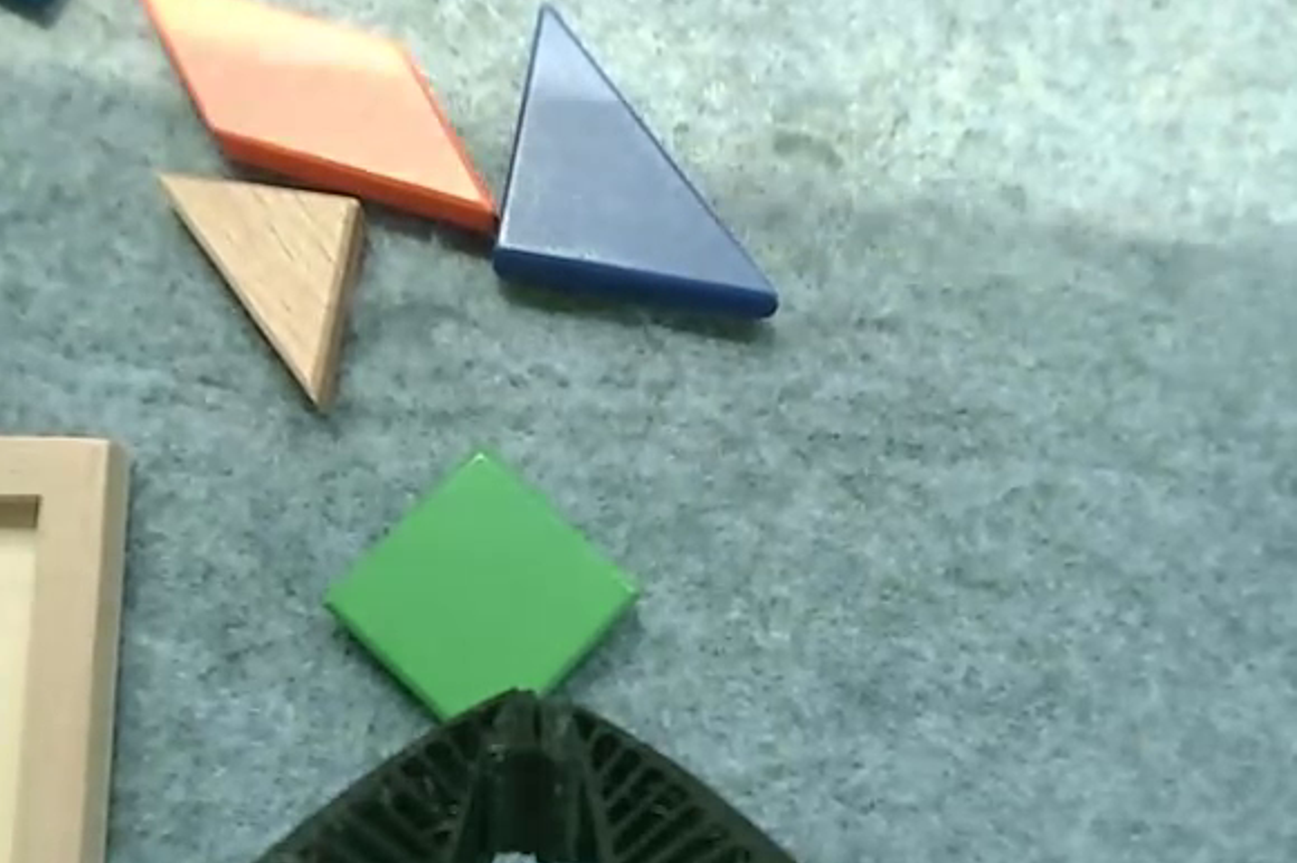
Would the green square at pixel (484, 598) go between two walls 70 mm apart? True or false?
true
